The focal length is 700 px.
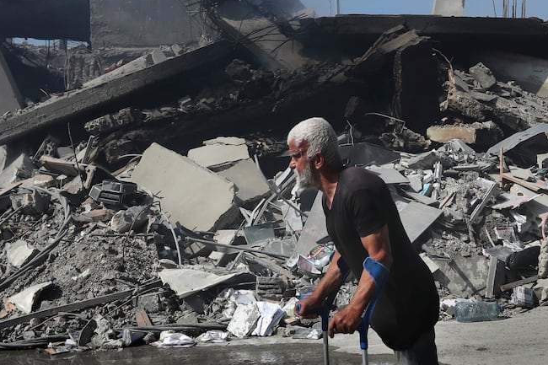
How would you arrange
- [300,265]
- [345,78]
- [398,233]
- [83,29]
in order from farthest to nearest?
[83,29]
[345,78]
[300,265]
[398,233]

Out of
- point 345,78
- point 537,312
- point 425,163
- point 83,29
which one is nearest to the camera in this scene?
point 537,312

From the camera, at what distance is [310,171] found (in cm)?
340

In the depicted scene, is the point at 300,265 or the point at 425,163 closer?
the point at 300,265

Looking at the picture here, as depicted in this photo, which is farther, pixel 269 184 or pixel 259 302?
pixel 269 184

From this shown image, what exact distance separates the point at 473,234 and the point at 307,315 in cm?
593

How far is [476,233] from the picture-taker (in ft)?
29.8

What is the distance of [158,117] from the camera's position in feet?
47.2

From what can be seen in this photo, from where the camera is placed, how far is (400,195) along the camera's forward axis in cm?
964

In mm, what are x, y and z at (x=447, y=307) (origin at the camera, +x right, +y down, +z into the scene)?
(2002, 1436, 7753)

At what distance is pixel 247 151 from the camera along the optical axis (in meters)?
13.5

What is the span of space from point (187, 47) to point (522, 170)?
9.19 metres

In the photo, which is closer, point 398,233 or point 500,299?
point 398,233

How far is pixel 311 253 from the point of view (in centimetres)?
926

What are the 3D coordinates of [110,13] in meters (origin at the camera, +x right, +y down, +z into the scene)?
(-4.73, -4.91, 21.87)

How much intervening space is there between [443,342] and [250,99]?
917 cm

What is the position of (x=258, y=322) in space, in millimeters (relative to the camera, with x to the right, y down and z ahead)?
(-167, 1604, 7877)

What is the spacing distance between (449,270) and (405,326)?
531cm

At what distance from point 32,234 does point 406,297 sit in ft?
28.8

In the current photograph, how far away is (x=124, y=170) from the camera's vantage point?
13.2m

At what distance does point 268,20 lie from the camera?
15715mm

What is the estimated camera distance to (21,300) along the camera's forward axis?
29.5ft

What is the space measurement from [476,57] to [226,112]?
17.8 feet
